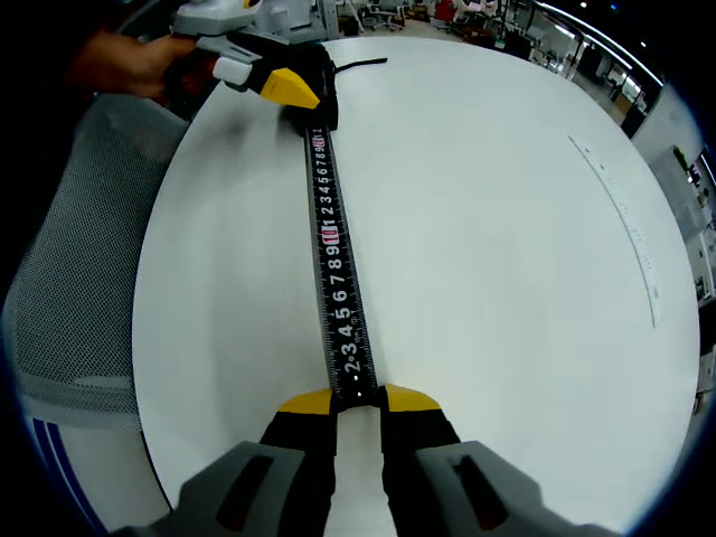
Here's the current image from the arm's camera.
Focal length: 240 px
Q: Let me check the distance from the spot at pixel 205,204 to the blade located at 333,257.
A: Around 15.0 cm, point to point.
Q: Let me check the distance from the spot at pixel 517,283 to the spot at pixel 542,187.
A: Around 11.6 cm, point to point.
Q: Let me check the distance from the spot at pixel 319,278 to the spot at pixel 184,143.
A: Around 32.1 cm, point to point.
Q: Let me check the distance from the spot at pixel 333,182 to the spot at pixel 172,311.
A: Around 16.5 cm, point to point.
